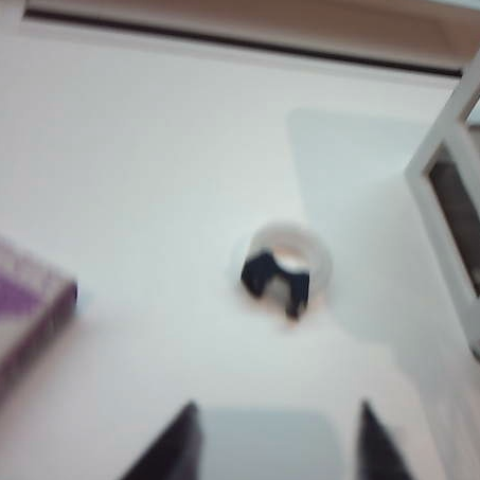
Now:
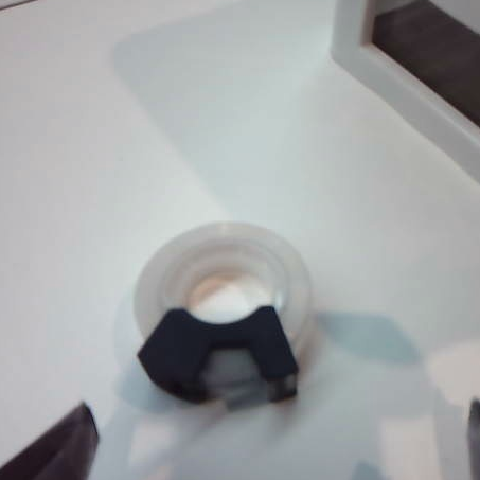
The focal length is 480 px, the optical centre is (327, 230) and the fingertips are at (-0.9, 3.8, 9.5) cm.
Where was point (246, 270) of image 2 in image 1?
[304, 254]
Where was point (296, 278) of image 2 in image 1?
[326, 267]
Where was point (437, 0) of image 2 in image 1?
[461, 169]
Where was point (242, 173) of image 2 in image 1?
[324, 206]
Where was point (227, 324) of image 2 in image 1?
[286, 272]
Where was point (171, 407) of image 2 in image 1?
[243, 293]
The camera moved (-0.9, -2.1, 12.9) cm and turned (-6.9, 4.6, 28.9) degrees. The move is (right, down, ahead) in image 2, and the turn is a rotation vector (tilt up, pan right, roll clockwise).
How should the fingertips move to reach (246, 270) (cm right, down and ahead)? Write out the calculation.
Match in image 1: (304, 254)
Lens distortion: small
Corrected for the turn = (304, 254) rotated by (6.9, -4.6, -28.9) degrees = (267, 216)
Shift in y = 216 − 270 = -54 px
Pixels from centre = 216 − 230 = -14 px
Depth = (focal length × move down − pixels from centre × move ahead) ÷ shift = (480 × (-2.1) − (-14) × 12.9) ÷ (-54) = (-1008 − (-180.6)) ÷ (-54) = -827.4 ÷ (-54) = 15.3 cm
Right of the camera = (x − centre x) × depth ÷ focal length = (246 − 327) × 15.3 ÷ 480 = -2.6 cm
Down from the camera = (y − centre y) × depth ÷ focal length = (270 − 230) × 15.3 ÷ 480 = 1.3 cm
From the fingertips = (right, down, depth) − fingertips = (-2.6, 1.3, 15.3) − (-0.9, 3.8, 9.5) = (-1.7, -2.5, 5.8) cm
Would closing now pinch that exact spot? no
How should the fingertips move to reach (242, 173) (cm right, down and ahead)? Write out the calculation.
Match in image 1: (324, 206)
Lens distortion: small, but the parallax is too slight for a reliable depth
Depth by eye ≈ 17.9 cm
Right of the camera = (x − centre x) × depth ÷ focal length = (242 − 327) × 17.9 ÷ 480 = -3.2 cm
Down from the camera = (y − centre y) × depth ÷ focal length = (173 − 230) × 17.9 ÷ 480 = -2.1 cm
From the fingertips = (right, down, depth) − fingertips = (-3.2, -2.1, 17.9) − (-0.9, 3.8, 9.5) = (-2.3, -5.9, 8.4) cm
Would closing now pinch that exact spot? no
